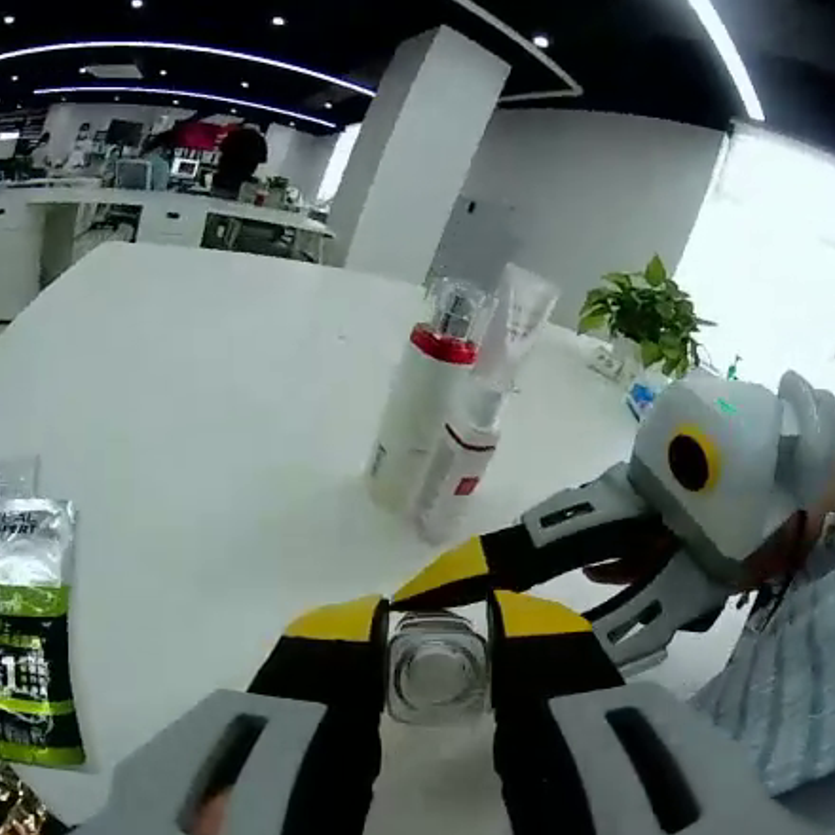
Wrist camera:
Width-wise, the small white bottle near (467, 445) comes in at 33 millimetres.
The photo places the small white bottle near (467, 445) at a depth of 238 millimetres.
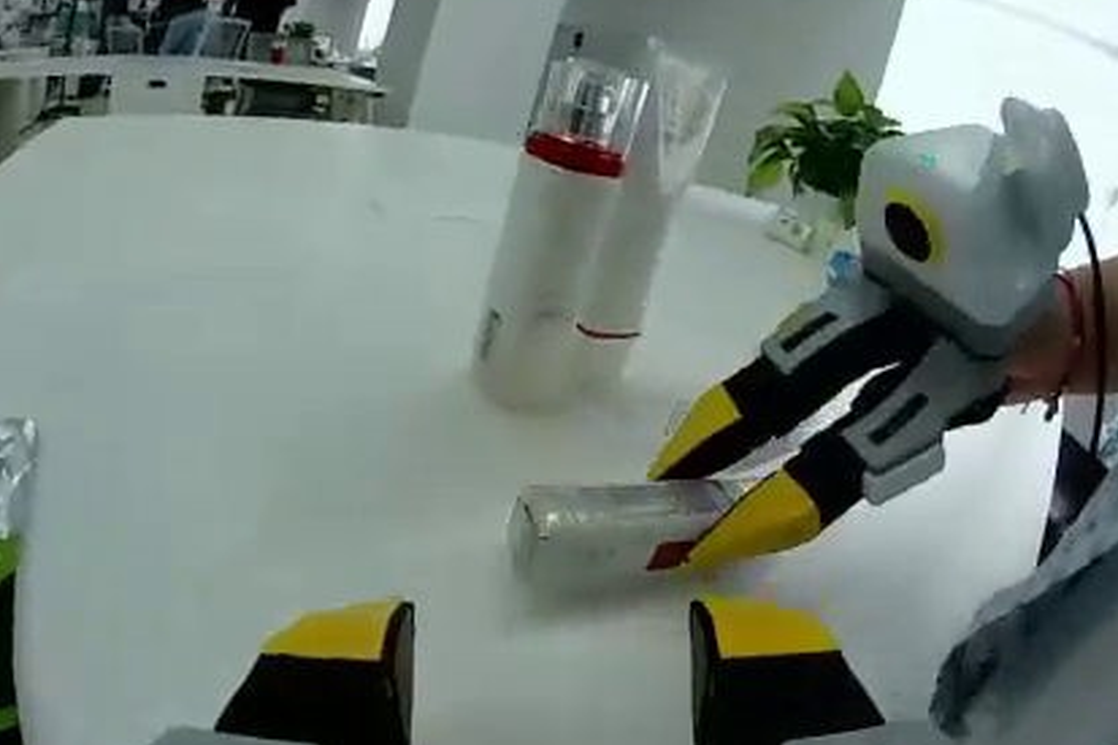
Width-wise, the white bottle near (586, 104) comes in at 44 millimetres.
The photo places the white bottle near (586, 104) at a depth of 232 millimetres.
